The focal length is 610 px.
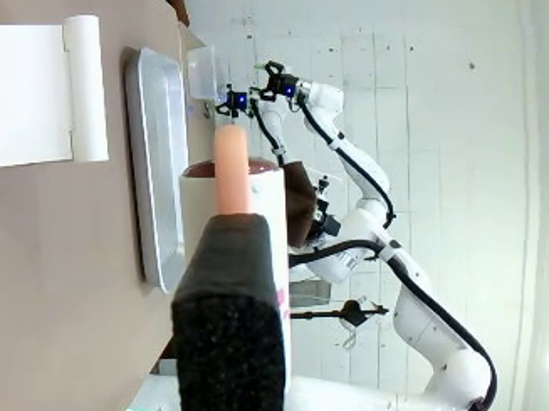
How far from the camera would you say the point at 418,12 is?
3796 mm

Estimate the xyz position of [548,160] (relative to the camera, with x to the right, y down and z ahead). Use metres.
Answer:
(1.725, -0.316, 3.587)

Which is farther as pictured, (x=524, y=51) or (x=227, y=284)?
(x=524, y=51)

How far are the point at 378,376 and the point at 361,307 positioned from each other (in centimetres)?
157.3

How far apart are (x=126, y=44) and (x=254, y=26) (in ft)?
10.591

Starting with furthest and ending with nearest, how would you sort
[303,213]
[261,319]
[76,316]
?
[303,213]
[76,316]
[261,319]

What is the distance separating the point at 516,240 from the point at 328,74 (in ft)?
5.420

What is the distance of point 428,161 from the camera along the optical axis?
3.905 meters

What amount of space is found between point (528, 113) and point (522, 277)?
3.578ft

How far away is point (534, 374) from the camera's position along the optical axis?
147.48 inches

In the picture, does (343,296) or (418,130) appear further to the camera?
(418,130)

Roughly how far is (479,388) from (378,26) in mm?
3173

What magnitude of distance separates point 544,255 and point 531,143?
0.738 m

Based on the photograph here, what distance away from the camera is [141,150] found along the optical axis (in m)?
0.804

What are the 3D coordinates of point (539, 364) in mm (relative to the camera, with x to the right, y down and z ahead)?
(1781, 997, 3691)

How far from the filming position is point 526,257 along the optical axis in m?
3.887

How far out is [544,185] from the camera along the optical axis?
144.05 inches

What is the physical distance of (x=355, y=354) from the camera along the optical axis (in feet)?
13.260

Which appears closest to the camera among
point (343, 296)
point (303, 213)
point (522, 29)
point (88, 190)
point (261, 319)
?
point (261, 319)

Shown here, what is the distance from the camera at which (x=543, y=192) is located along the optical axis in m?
3.684

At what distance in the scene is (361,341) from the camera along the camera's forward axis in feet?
13.207

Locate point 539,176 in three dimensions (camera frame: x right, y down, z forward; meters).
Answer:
(1.736, -0.218, 3.743)

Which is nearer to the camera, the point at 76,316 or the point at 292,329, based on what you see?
the point at 76,316
